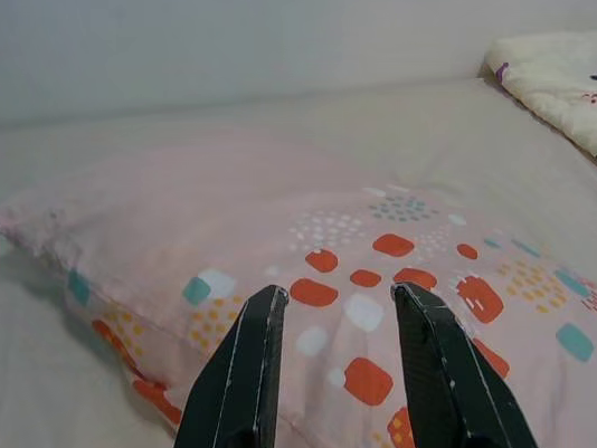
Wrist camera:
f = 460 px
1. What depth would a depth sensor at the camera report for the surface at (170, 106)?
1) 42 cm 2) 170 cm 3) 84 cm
3
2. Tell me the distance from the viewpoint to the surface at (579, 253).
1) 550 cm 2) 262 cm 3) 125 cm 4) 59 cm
4
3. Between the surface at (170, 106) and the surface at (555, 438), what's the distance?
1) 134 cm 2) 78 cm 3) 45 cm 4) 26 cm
2
